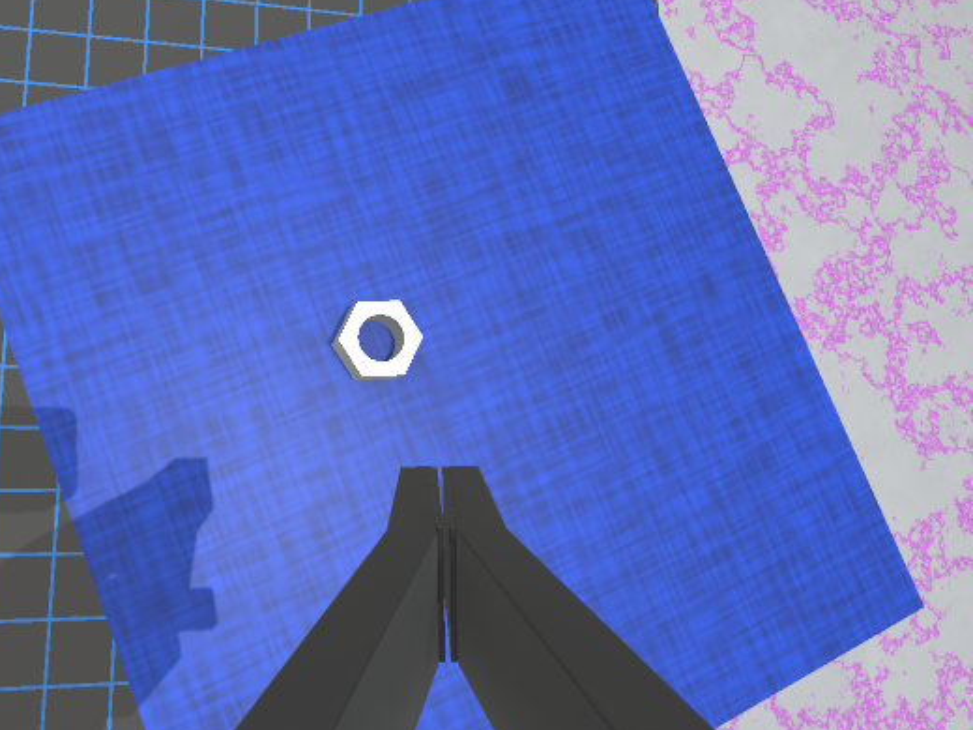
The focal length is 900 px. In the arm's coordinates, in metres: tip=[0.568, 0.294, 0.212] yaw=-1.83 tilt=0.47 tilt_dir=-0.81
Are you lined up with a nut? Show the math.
Nut: pixel (399, 330)
Spot straight below the gripper: (269, 494)
Gap right in the picture ≈ 0.055 m
Gap up in the picture ≈ 0.069 m
Picture right, in the arm's axes = (cos(yaw), sin(yaw)) = (cos(-1.83), sin(-1.83)) = (-0.256, -0.967)
Picture up, in the arm's axes = (-sin(yaw), cos(yaw)) = (0.967, -0.256)
Move = gap right × picture right + gap up × picture up = 0.055 × (-0.256, -0.967) + 0.069 × (0.967, -0.256) = (0.053, -0.071) m
New position = tip + move = (0.568, 0.294) + (0.053, -0.071) = (0.621, 0.223) m
Distance to move = √(0.053² + (-0.071)²) = 0.089 m
Lined up (within 0.02 m)? 0.089 ≥ 0.02, so no
